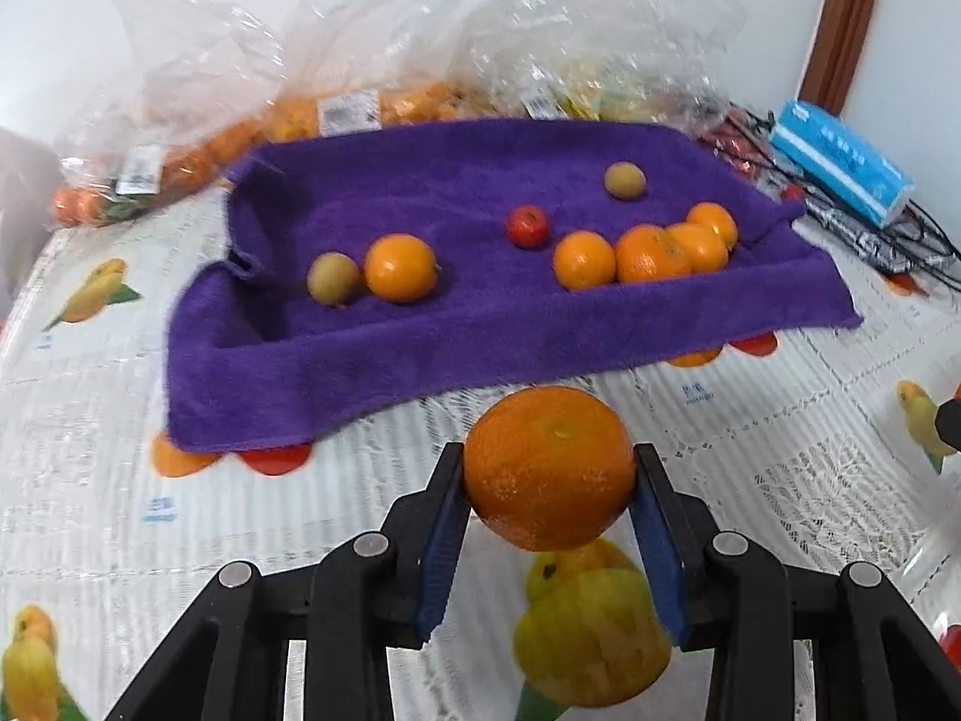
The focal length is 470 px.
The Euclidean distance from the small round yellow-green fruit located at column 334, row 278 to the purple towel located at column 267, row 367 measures 0.068 m.
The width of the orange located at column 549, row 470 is 0.037 m.
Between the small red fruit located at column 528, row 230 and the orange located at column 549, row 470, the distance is 0.181 m.
